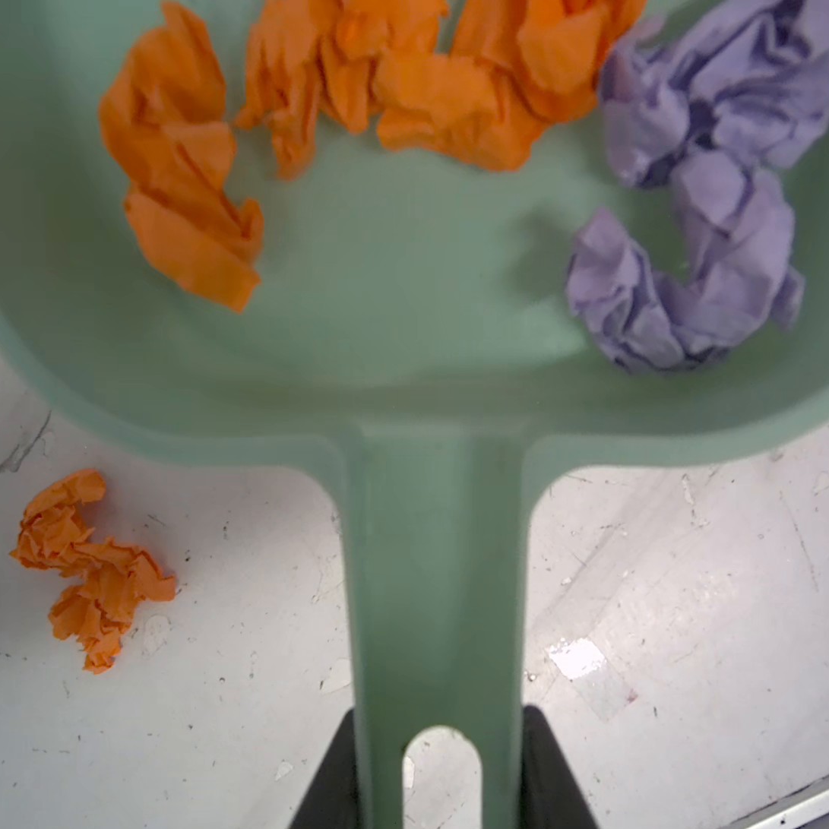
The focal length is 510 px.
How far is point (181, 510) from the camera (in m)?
0.230
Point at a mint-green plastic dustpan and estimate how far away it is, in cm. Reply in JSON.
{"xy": [461, 336], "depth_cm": 10.7}
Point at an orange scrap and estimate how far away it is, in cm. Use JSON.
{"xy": [96, 605], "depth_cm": 21.7}
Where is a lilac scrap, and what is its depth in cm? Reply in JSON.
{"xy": [714, 105], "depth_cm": 8.8}
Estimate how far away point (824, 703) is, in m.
0.223
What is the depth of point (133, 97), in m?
0.095
